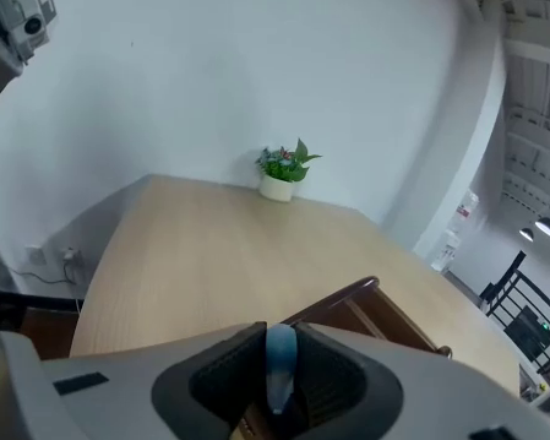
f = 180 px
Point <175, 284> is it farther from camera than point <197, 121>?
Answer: No.
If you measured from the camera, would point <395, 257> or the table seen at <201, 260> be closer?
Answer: table seen at <201, 260>
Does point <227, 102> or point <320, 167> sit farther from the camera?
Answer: point <320, 167>
